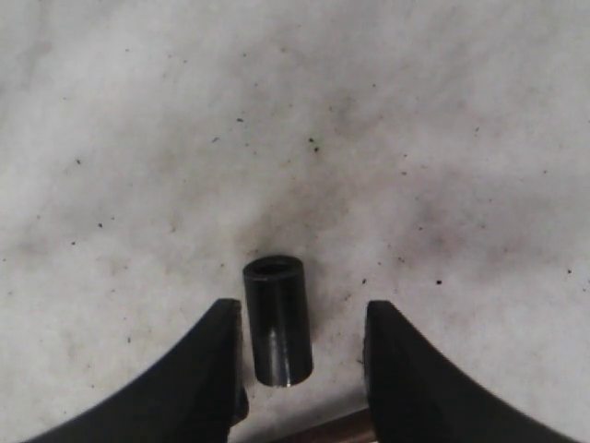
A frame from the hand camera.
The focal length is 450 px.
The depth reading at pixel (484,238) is 14 cm.
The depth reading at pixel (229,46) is 13 cm.
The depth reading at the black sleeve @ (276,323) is 13 cm.
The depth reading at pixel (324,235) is 14 cm.
